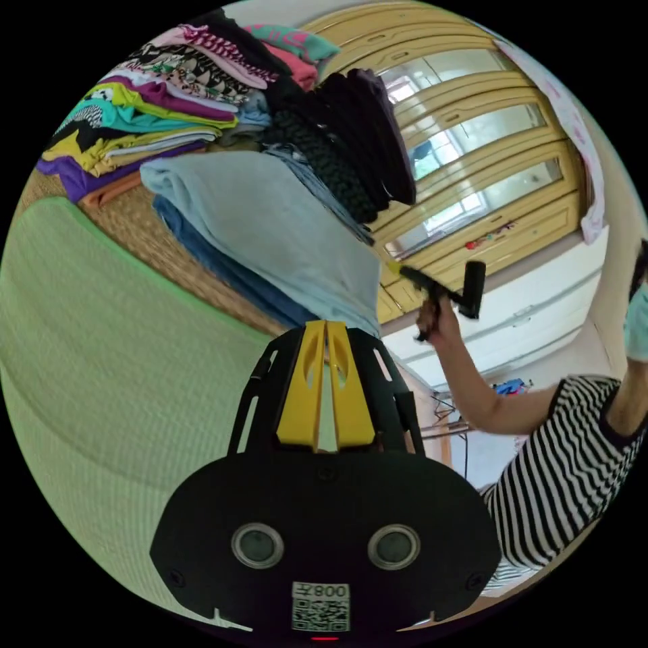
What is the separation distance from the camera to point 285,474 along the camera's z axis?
0.046 meters

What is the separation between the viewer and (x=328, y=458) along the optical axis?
0.051m

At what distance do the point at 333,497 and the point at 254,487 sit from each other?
0.077ft

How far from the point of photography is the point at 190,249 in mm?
272

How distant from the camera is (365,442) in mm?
62

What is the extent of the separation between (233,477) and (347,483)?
3.5 centimetres

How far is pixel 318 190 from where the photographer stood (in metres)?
0.512

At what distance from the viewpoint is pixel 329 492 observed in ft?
0.138

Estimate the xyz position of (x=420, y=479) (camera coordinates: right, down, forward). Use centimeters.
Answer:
(2.8, 4.5, 4.3)

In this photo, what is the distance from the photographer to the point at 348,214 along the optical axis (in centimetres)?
59.0

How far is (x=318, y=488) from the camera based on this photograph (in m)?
0.043

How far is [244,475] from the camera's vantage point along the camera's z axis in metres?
0.044

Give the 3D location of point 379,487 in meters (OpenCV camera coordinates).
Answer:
(0.015, 0.045, 0.043)

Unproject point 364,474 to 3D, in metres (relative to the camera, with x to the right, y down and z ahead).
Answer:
(0.010, 0.042, 0.046)
